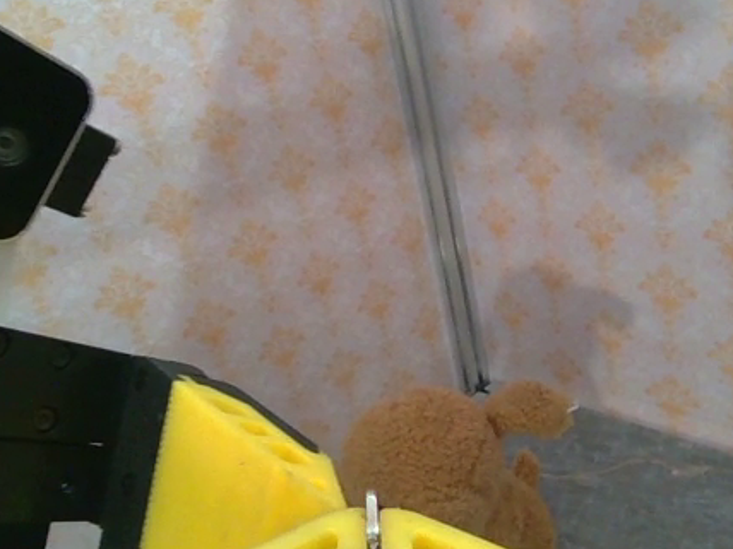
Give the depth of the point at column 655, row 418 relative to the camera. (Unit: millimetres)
728
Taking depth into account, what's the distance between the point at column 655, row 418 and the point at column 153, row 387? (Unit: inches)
27.0
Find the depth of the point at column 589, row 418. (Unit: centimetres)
76.5
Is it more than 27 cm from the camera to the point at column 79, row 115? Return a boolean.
false
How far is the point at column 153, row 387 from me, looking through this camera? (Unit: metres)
0.169
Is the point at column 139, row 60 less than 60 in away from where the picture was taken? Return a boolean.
true
